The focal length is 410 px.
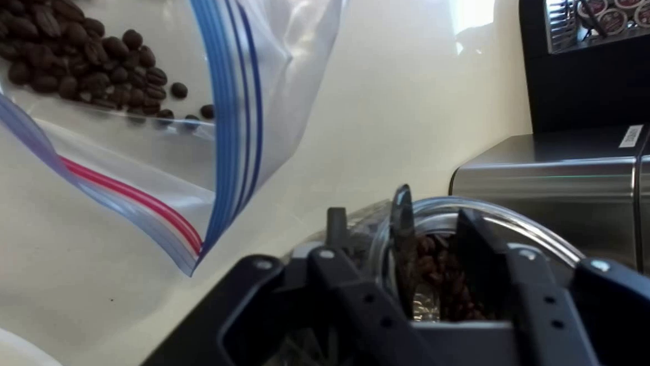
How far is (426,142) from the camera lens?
0.425 meters

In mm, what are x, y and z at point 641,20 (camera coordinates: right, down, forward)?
(608, -312, 788)

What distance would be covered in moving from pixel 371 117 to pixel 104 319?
249 millimetres

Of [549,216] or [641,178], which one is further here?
[549,216]

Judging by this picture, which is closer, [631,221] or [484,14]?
[631,221]

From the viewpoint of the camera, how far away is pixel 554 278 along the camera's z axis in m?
0.112

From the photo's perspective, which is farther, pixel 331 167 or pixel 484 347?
pixel 331 167

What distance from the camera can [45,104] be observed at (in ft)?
0.564

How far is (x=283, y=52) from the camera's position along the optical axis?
14.3 centimetres

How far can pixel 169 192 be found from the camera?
211 millimetres

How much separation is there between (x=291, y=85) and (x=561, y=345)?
11.5 centimetres

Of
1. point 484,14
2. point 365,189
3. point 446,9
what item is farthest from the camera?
point 484,14

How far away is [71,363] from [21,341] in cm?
3.1

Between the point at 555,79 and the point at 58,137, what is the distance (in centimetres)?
70.0

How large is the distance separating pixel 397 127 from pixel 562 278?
10.95 inches

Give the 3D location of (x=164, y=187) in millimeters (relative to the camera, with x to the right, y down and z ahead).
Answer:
(-82, 2, 209)

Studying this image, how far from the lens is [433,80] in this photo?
44.1 cm

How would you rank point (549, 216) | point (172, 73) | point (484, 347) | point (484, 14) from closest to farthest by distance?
point (484, 347) < point (172, 73) < point (549, 216) < point (484, 14)

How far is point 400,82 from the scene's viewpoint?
1.283ft

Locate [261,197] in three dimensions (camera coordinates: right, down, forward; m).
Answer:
(-0.041, 0.010, 0.263)

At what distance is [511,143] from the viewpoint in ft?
1.832

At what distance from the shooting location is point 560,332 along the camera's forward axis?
83 mm

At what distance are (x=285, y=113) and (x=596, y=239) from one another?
1.155 feet
